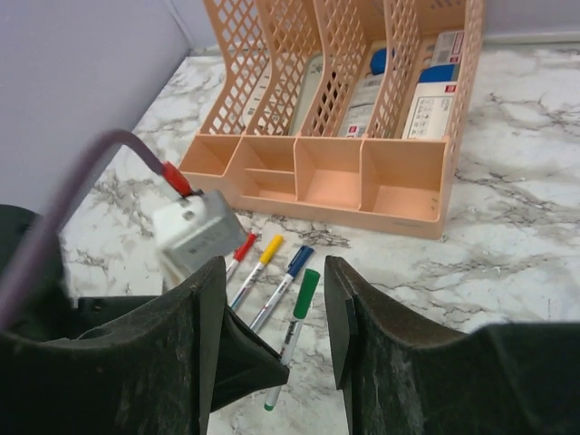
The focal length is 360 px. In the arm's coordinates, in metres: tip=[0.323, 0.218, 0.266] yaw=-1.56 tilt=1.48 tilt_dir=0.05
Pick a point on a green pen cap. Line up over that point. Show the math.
Green pen cap: at (311, 275)
Where the gripper would land: (382, 371)
Error right in the image: about -0.023 m
Error up in the image: about 0.046 m
Image right, in the arm's axes = (cos(yaw), sin(yaw)) = (cos(-1.56), sin(-1.56)) = (0.011, -1.000)
Image up, in the arm's axes = (-sin(yaw), cos(yaw)) = (1.000, 0.011)
Move = error right * image right + error up * image up = -0.023 * (0.011, -1.000) + 0.046 * (1.000, 0.011) = (0.046, 0.024) m
Target = tip + move = (0.323, 0.218) + (0.046, 0.024) = (0.369, 0.242) m
Distance to move = sqrt(0.046^2 + 0.024^2) = 0.052 m
Lined up before moving (within 0.02 m)? 0.052 >= 0.02, so no
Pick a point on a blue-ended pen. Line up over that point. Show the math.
Blue-ended pen: at (303, 254)
Where the gripper would land: (382, 371)
Error right in the image: about -0.072 m
Error up in the image: about 0.136 m
Image right, in the arm's axes = (cos(yaw), sin(yaw)) = (cos(-1.56), sin(-1.56)) = (0.011, -1.000)
Image up, in the arm's axes = (-sin(yaw), cos(yaw)) = (1.000, 0.011)
Move = error right * image right + error up * image up = -0.072 * (0.011, -1.000) + 0.136 * (1.000, 0.011) = (0.135, 0.073) m
Target = tip + move = (0.323, 0.218) + (0.135, 0.073) = (0.458, 0.291) m
Distance to move = sqrt(0.135^2 + 0.073^2) = 0.153 m
Lined up before moving (within 0.02 m)? 0.153 >= 0.02, so no
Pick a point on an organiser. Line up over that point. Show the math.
Organiser: at (381, 181)
Where the gripper would land: (382, 371)
Error right in the image: about 0.035 m
Error up in the image: about 0.208 m
Image right, in the arm's axes = (cos(yaw), sin(yaw)) = (cos(-1.56), sin(-1.56)) = (0.011, -1.000)
Image up, in the arm's axes = (-sin(yaw), cos(yaw)) = (1.000, 0.011)
Move = error right * image right + error up * image up = 0.035 * (0.011, -1.000) + 0.208 * (1.000, 0.011) = (0.208, -0.033) m
Target = tip + move = (0.323, 0.218) + (0.208, -0.033) = (0.531, 0.185) m
Distance to move = sqrt(0.208^2 + (-0.033)^2) = 0.211 m
Lined up before moving (within 0.02 m)? 0.211 >= 0.02, so no
